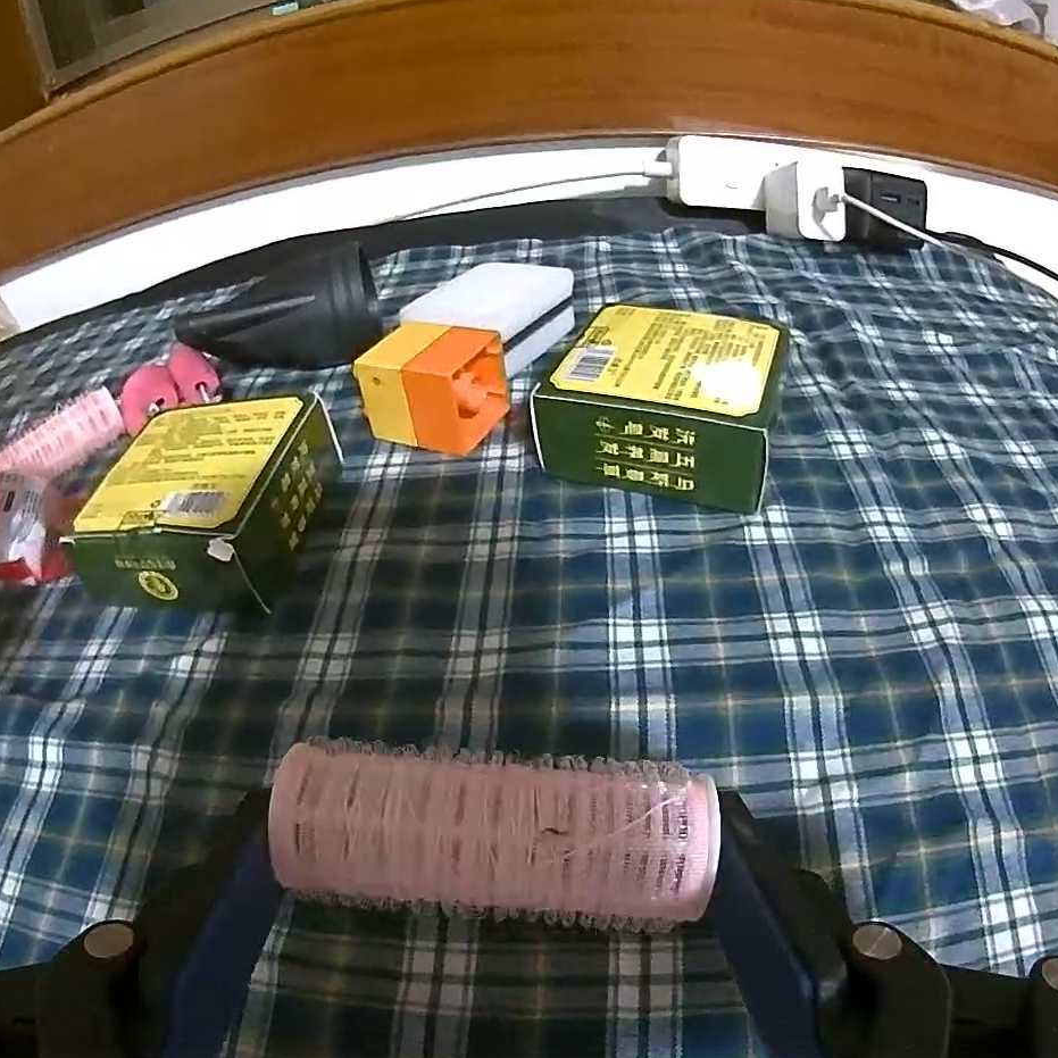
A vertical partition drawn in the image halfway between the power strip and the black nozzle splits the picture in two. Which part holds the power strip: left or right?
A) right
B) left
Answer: A)
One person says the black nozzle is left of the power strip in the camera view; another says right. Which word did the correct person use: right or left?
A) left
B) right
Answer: A)
